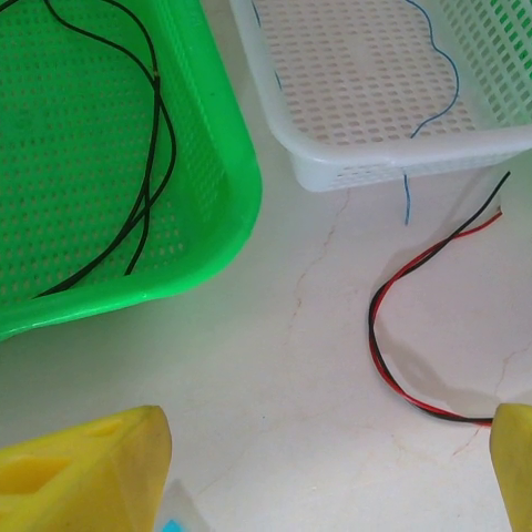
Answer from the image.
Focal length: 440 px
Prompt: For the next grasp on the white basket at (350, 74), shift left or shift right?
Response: right

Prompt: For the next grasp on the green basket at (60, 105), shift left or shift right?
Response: left

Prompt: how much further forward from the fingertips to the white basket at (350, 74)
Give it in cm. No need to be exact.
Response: 36

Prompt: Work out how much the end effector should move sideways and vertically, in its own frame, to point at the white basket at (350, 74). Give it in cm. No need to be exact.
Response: 2 right, 6 up

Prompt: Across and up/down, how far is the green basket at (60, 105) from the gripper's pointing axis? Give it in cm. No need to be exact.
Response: 20 left, 4 up

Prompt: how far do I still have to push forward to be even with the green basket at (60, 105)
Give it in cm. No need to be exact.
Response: 28

